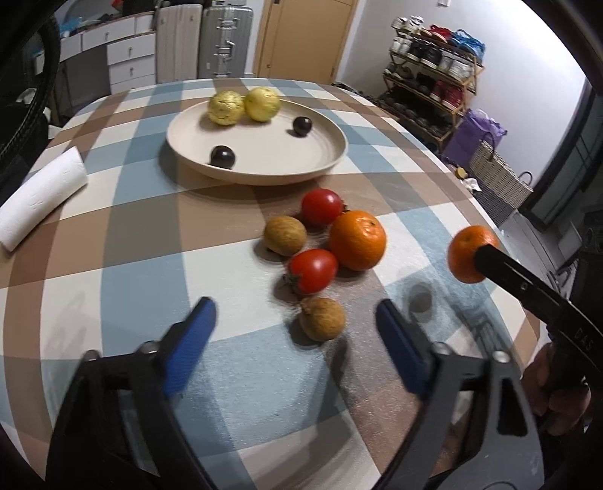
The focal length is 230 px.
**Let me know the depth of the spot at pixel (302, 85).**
0.460 m

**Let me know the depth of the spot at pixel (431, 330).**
0.141 m

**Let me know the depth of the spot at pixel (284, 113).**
0.288 m

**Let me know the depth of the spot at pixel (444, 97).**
1.020 m

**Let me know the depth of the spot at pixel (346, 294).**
0.150 m

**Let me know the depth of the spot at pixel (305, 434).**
0.089 m

